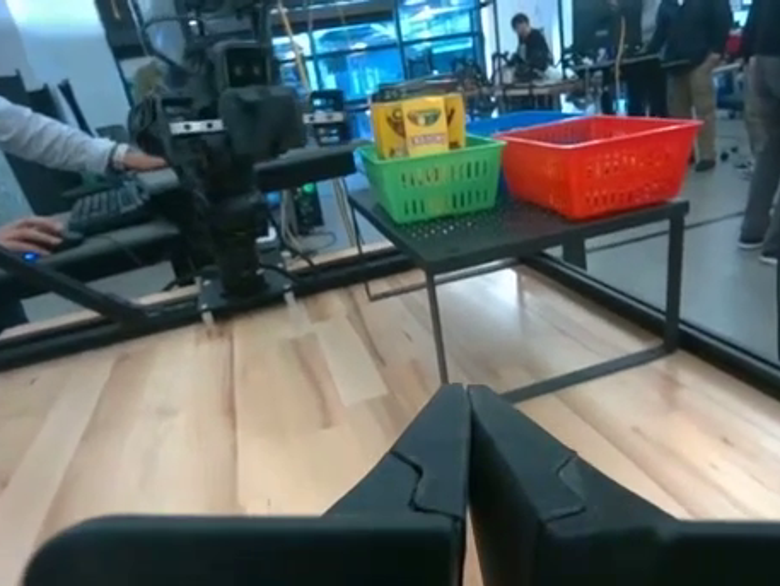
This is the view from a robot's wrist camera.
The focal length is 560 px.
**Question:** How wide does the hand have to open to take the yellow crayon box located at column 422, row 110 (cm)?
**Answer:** That'd be about 3.4 cm.

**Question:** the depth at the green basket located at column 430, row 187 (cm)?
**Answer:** It's about 46.3 cm away.

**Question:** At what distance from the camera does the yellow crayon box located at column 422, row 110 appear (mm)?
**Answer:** It's about 461 mm away.

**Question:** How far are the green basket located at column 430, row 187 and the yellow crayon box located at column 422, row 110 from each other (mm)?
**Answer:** Approximately 64 mm.

